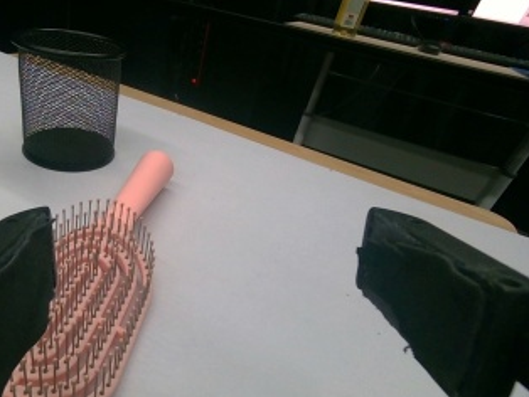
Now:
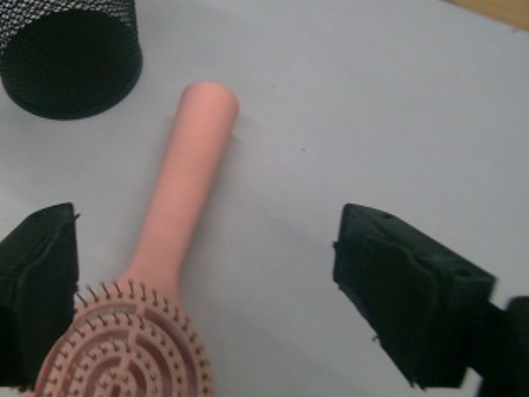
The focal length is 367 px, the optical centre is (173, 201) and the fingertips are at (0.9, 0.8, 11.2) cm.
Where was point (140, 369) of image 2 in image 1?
[104, 262]
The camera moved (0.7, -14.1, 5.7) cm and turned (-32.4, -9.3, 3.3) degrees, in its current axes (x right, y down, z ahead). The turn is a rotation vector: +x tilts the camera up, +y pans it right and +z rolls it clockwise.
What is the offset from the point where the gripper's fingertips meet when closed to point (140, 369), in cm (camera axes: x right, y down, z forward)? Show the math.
Same point in image 1: (104, 262)
Lens distortion: small
With the camera's turn undone = (104, 262) rotated by (32.4, 9.3, -3.3) degrees = (161, 48)
Shift in y = 48 - 369 = -321 px
Pixels from centre = 48 - 201 = -153 px
Depth = (focal length × move down - pixels from centre × move ahead) / shift = (367 × (-14.1) - (-153) × 5.7) / (-321) = (-5174.7 - (-872.1)) / (-321) = -4302.6 / (-321) = 13.4 cm
Right of the camera = (x - centre x) × depth / focal length = (140 - 173) × 13.4 / 367 = -1.2 cm
Down from the camera = (y - centre y) × depth / focal length = (369 - 201) × 13.4 / 367 = 6.1 cm
Offset = (right, down, depth) - fingertips = (-1.2, 6.1, 13.4) - (0.9, 0.8, 11.2) = (-2.1, 5.3, 2.2) cm
Between the fingers? no
